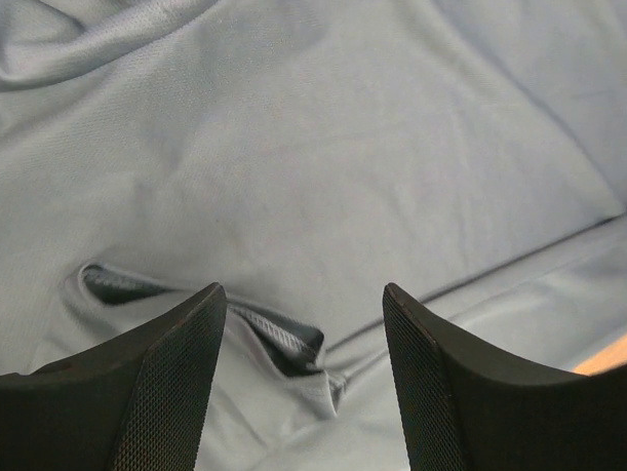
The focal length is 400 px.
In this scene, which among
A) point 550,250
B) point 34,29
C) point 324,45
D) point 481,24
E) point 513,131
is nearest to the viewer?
point 34,29

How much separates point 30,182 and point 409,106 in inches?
7.50

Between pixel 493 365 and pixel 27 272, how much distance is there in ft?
0.596

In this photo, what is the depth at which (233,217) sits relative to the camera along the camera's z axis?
0.200 metres

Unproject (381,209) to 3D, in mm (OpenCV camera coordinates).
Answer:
(40, -15, 234)

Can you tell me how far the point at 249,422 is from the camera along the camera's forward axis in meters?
0.223

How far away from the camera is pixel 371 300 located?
24.2cm

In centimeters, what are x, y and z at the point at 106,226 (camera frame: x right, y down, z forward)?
(-9.2, -0.4, 17.8)

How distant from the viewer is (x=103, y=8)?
16.4cm

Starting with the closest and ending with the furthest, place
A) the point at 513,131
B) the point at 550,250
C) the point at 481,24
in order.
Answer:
the point at 481,24 → the point at 513,131 → the point at 550,250

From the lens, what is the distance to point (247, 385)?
219 millimetres

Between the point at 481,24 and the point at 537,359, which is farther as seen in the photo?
the point at 537,359

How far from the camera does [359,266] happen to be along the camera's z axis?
0.235 m

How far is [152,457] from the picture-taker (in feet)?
0.279

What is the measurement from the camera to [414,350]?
4.02 inches

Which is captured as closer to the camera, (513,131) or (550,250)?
(513,131)

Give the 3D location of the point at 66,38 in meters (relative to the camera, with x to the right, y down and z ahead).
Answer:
(-0.099, -0.079, 0.161)

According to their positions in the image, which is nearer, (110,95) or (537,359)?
(110,95)

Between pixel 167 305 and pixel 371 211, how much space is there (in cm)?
12.0

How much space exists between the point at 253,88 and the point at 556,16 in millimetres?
216

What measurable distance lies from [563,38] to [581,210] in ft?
0.418

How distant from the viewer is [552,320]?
0.317m

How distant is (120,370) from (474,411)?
2.43 inches
